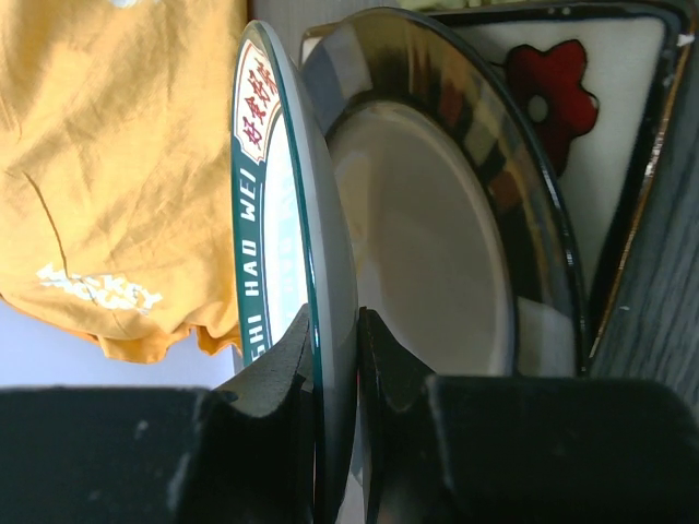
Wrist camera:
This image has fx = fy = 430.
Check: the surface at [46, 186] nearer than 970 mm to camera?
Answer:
Yes
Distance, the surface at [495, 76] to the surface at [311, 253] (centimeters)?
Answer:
6.6 cm
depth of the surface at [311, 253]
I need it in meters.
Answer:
0.099 m
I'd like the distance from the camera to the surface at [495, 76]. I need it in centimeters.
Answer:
11.0 cm
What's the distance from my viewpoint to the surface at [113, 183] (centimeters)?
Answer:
39.1 cm
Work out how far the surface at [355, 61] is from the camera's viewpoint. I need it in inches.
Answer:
6.9 in
